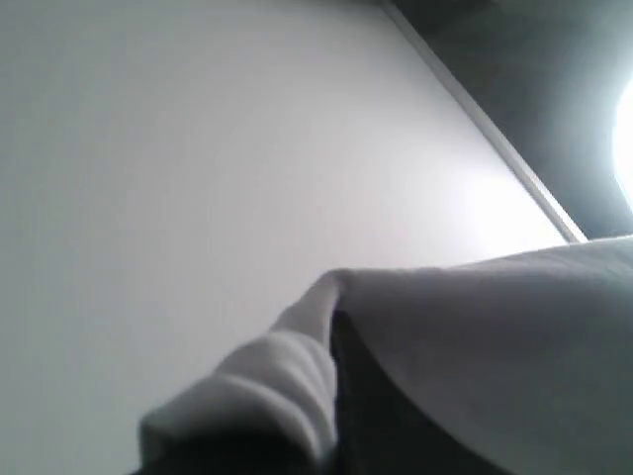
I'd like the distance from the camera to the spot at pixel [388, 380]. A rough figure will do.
8 centimeters
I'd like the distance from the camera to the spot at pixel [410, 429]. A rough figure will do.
7 centimeters
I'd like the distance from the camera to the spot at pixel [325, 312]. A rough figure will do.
11 centimeters
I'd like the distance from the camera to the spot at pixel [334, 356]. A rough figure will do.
9 centimeters
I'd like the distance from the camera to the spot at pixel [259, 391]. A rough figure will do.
8 centimeters
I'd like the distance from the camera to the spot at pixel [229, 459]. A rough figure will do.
6 centimeters
